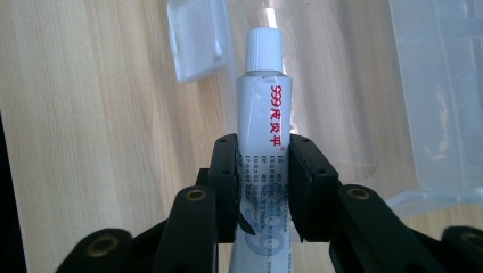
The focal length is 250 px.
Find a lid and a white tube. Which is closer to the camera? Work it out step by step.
Lid: at (196, 16), depth ≈ 18.6 cm
White tube: at (262, 249), depth ≈ 8.9 cm
Compare the depths: 8.9 < 18.6
Answer: white tube
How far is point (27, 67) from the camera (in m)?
0.225
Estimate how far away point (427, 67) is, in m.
0.307
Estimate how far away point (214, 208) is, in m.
0.065
